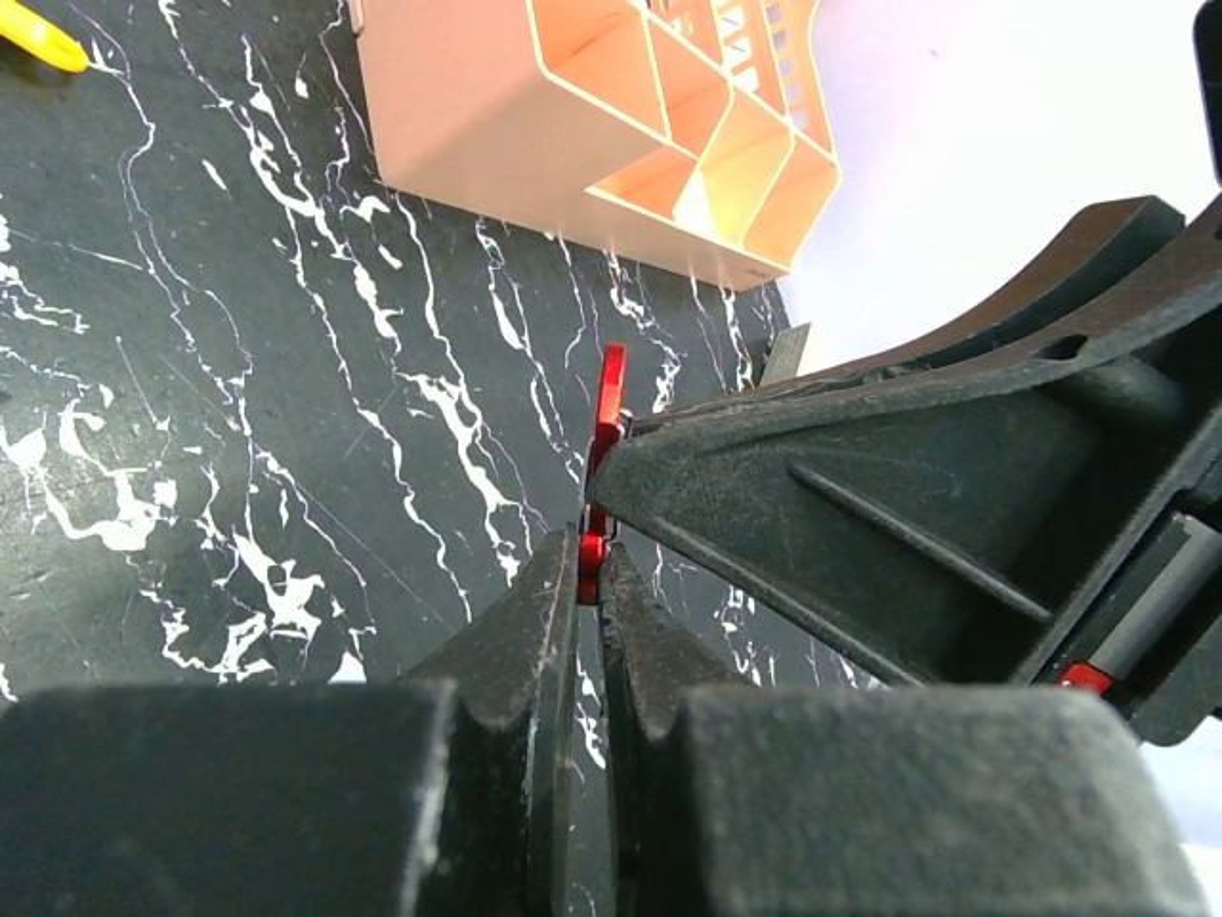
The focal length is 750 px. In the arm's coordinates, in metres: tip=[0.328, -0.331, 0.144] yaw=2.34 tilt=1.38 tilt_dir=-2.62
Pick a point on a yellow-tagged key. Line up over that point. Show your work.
Yellow-tagged key: pixel (44, 37)
Going straight down, the gripper lands at: (587, 558)
Offset right in the picture ≈ -0.094 m
Offset up in the picture ≈ 0.143 m
Picture right, in the arm's axes = (cos(yaw), sin(yaw)) = (cos(2.34), sin(2.34)) = (-0.696, 0.718)
Picture up, in the arm's axes = (-sin(yaw), cos(yaw)) = (-0.718, -0.696)
Move = offset right × picture right + offset up × picture up = -0.094 × (-0.696, 0.718) + 0.143 × (-0.718, -0.696) = (-0.037, -0.167) m
Target = tip + move = (0.328, -0.331) + (-0.037, -0.167) = (0.291, -0.498) m
Distance to move = √((-0.037)² + (-0.167)²) = 0.171 m
Lined up already (within 0.02 m)? 0.171 ≥ 0.02, so no
